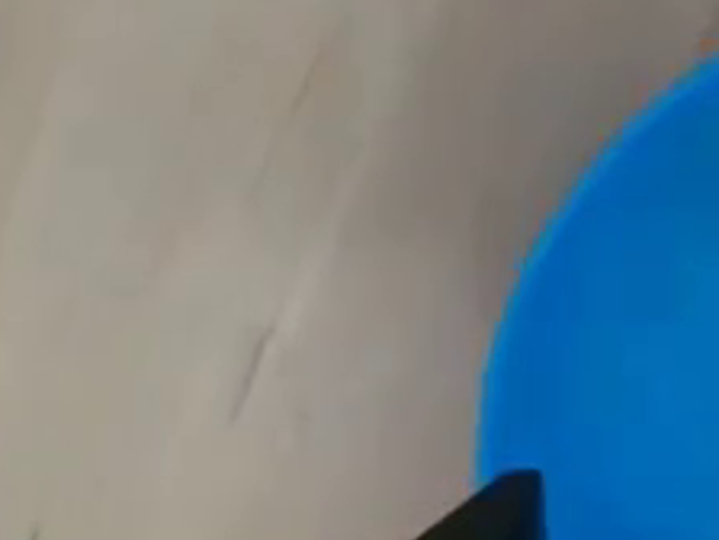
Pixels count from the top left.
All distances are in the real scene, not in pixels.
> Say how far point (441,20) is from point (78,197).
Roughly 2.4 inches.
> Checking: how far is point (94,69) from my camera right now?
Point (94,69) sits about 6.7 inches away.
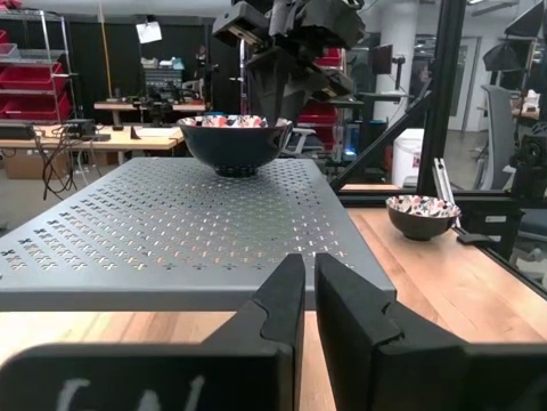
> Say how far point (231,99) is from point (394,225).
Roughly 165.1 inches.
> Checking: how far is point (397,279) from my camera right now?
Point (397,279) sits about 19.5 inches away.
